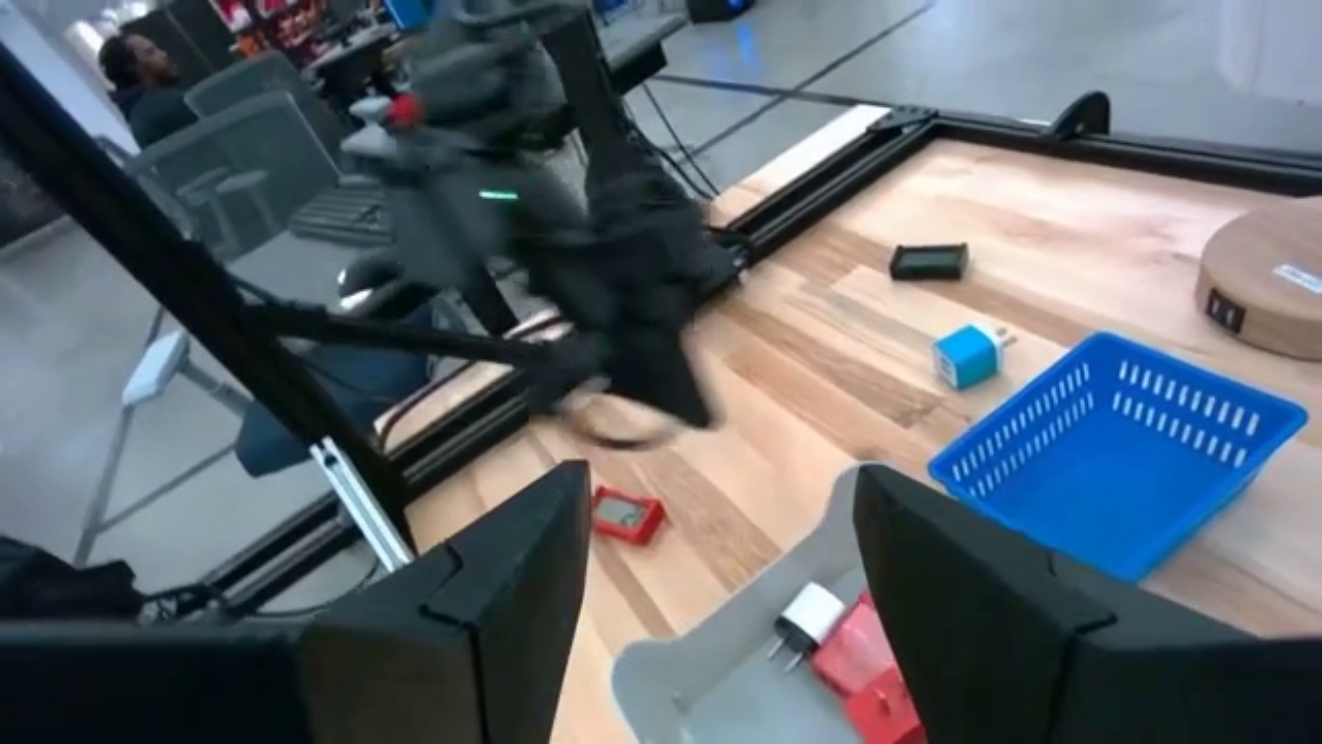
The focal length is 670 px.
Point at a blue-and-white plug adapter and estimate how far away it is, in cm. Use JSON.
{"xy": [971, 350], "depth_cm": 49.0}
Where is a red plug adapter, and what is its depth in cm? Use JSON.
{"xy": [852, 660], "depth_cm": 36.9}
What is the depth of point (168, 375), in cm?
156.7
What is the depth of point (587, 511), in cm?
9.9
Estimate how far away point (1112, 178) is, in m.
0.62
